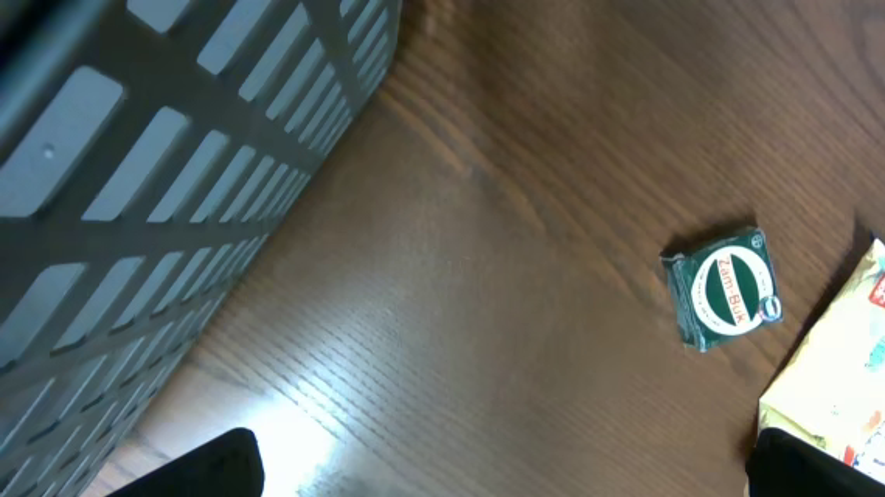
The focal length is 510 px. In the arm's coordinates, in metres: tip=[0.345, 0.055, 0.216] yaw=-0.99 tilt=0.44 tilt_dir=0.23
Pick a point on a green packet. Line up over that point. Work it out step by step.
Green packet: at (722, 280)
Spot straight below the gripper: (440, 318)
Gap right in the picture: about 0.173 m
Gap up in the picture: about 0.027 m
Picture right, in the arm's axes = (cos(yaw), sin(yaw)) = (cos(-0.99), sin(-0.99)) = (0.549, -0.836)
Picture up, in the arm's axes = (-sin(yaw), cos(yaw)) = (0.836, 0.549)
Move = gap right * picture right + gap up * picture up = 0.173 * (0.549, -0.836) + 0.027 * (0.836, 0.549) = (0.118, -0.130) m
New position = tip + move = (0.345, 0.055) + (0.118, -0.130) = (0.463, -0.075) m
Distance to move = sqrt(0.118^2 + (-0.130)^2) = 0.176 m
Lined up already (within 0.02 m)? 0.176 >= 0.02, so no
